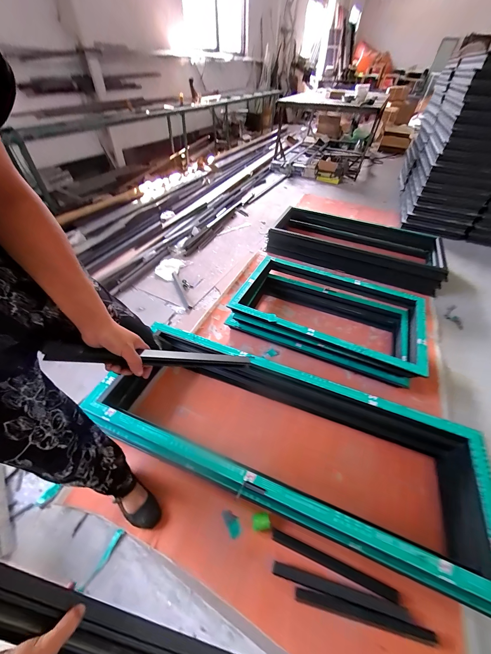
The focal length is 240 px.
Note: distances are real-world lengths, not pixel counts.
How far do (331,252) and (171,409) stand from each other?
150.8 centimetres

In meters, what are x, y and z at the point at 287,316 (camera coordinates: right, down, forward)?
(0.267, -0.070, 1.552)

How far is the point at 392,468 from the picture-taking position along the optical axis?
0.955 metres

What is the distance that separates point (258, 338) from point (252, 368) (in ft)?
1.089

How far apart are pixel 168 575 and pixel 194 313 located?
116.6cm

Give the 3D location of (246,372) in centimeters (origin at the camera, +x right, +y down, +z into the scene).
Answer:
(0.7, 20.9, 110.7)

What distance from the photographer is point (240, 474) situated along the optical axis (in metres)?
0.777

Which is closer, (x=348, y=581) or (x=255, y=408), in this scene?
(x=348, y=581)

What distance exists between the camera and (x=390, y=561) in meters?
0.676

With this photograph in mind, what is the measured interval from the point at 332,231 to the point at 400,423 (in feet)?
5.660

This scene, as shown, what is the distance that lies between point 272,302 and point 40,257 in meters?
1.311

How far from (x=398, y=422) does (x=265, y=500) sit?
590 mm

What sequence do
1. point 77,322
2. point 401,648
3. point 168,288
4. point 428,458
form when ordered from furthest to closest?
point 168,288 > point 428,458 > point 401,648 > point 77,322

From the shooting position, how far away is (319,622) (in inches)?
27.18

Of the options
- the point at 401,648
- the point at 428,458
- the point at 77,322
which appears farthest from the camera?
the point at 428,458

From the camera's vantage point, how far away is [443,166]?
1.962m

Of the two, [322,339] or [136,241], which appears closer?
[322,339]

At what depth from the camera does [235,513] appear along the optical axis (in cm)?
86.0

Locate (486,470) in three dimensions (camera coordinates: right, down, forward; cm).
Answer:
(79.1, 47.2, 79.9)

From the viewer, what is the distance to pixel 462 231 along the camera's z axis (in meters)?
2.150

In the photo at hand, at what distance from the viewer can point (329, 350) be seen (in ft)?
3.973

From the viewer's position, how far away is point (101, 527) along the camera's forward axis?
2.743ft
